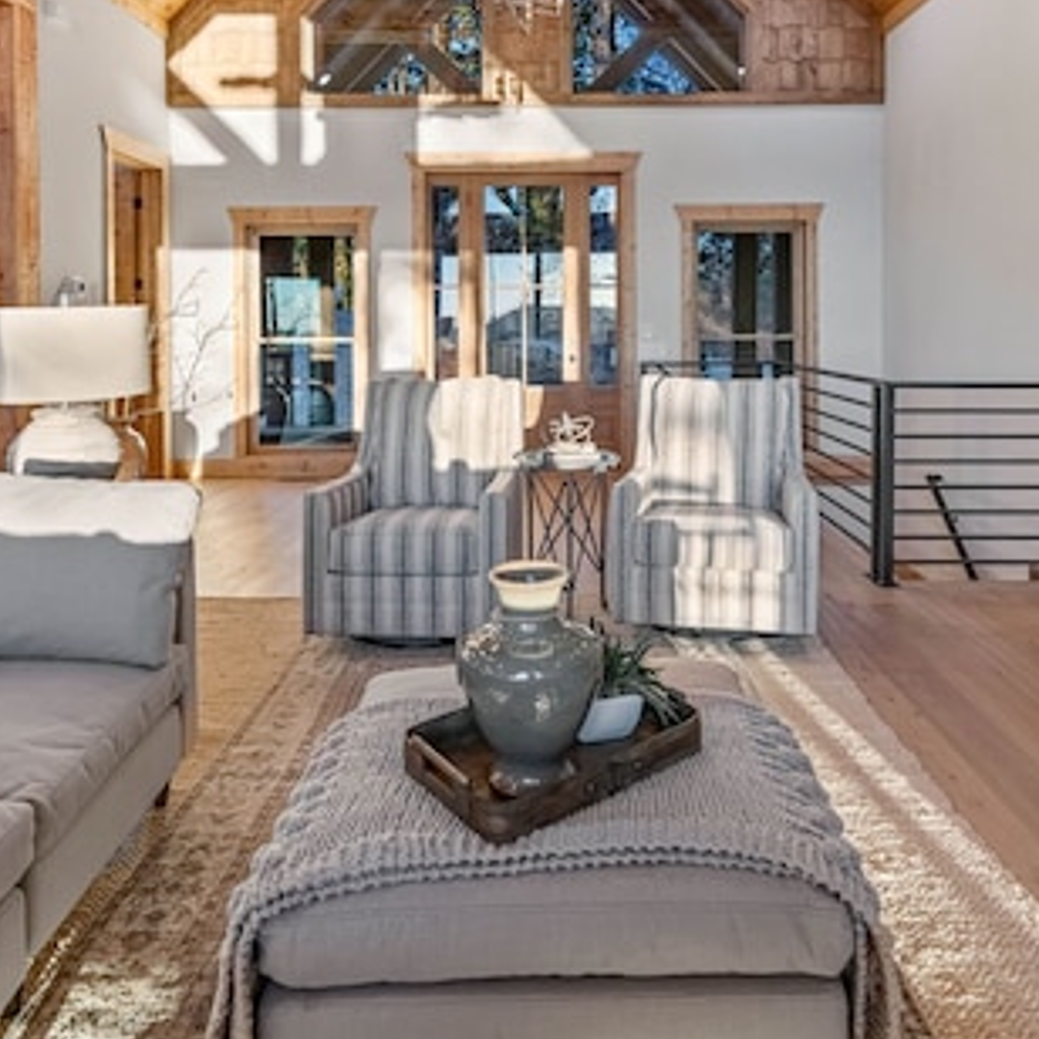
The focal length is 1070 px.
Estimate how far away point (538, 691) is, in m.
1.706
